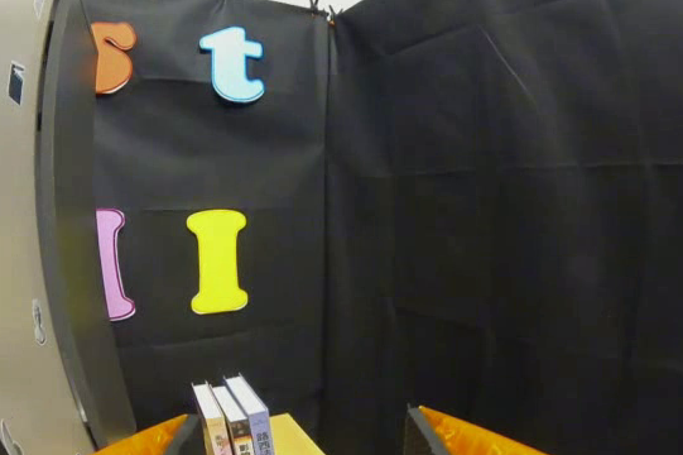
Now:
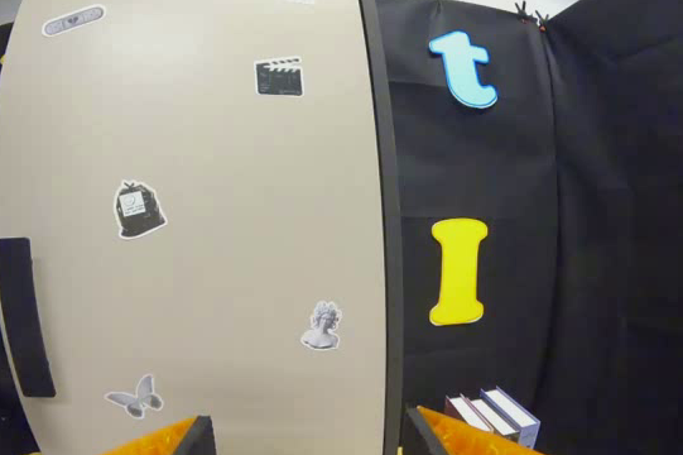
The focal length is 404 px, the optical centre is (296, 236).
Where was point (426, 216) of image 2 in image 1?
[180, 209]
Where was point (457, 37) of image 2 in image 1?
[232, 32]
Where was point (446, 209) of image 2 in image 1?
[203, 201]
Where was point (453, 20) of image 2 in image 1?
[235, 16]
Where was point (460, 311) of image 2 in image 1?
[222, 300]
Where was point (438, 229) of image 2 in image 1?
[193, 221]
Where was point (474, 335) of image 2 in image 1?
[239, 323]
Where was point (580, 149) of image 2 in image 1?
[348, 141]
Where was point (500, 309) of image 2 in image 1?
[265, 296]
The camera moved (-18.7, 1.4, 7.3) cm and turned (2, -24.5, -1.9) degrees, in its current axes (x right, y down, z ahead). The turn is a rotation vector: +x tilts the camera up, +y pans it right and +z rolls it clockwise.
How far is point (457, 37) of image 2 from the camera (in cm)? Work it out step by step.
In image 1: (232, 32)
Lens distortion: too large to triangulate
Depth ≈ 104.8 cm
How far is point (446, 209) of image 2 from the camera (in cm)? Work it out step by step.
In image 1: (203, 201)
Lens distortion: too large to triangulate
Depth ≈ 104.7 cm
